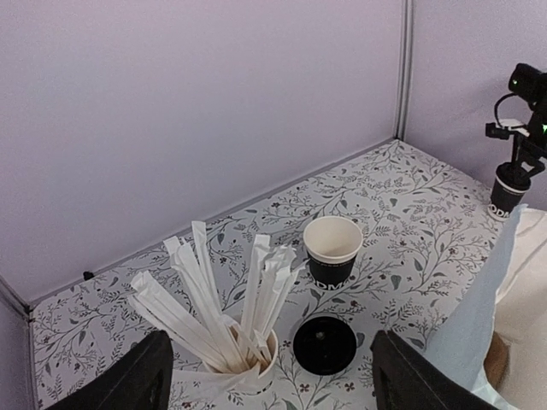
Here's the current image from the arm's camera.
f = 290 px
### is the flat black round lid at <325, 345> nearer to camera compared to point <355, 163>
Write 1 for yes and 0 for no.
1

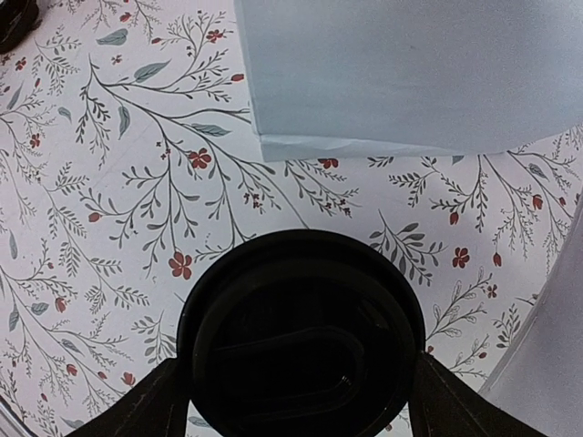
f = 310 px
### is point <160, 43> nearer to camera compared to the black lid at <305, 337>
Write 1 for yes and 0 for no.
0

